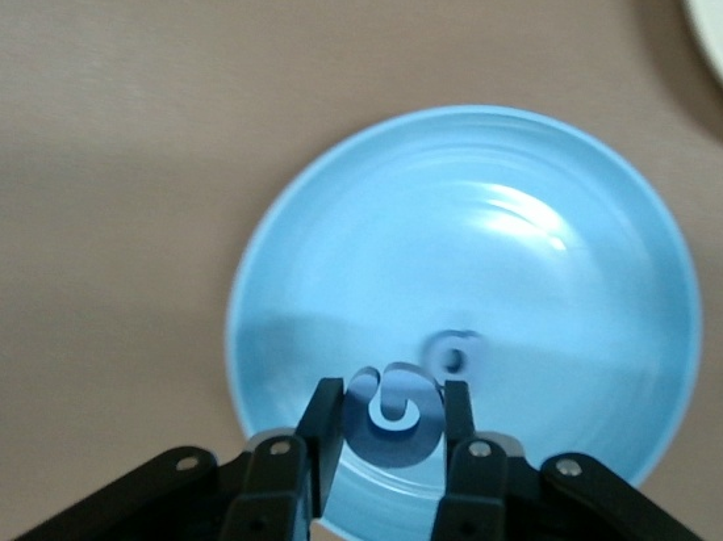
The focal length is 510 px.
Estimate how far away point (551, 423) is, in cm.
23.8
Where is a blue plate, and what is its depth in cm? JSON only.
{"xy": [477, 244], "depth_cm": 22.8}
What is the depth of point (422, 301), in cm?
22.8
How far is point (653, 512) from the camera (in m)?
0.095
